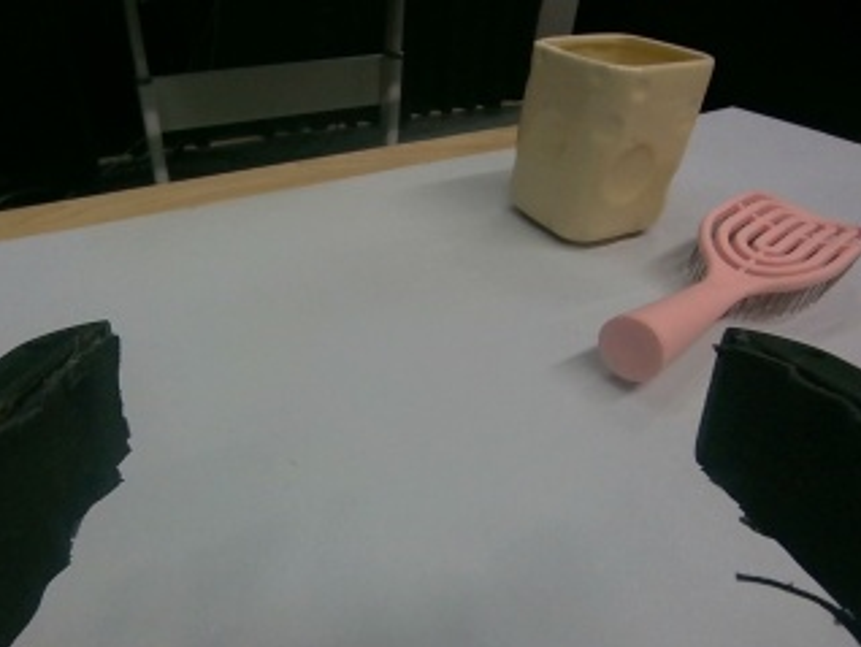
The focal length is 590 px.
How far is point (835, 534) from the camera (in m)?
0.070
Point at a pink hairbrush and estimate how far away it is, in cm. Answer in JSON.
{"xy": [775, 253], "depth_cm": 31.6}
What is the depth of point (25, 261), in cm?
34.7
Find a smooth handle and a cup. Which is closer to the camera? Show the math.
Smooth handle: at (648, 334), depth ≈ 25.2 cm
Cup: at (615, 87), depth ≈ 31.5 cm
Compare the depths: 25.2 < 31.5
Answer: smooth handle
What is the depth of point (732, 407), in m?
0.084
